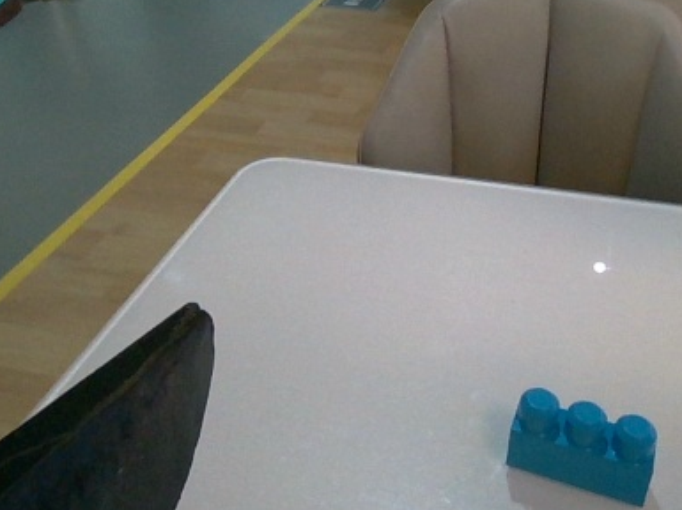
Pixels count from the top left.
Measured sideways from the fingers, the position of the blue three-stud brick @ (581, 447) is 3 in right.
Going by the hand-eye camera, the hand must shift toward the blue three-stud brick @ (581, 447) down.
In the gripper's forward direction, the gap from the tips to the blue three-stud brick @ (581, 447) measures 9 in.
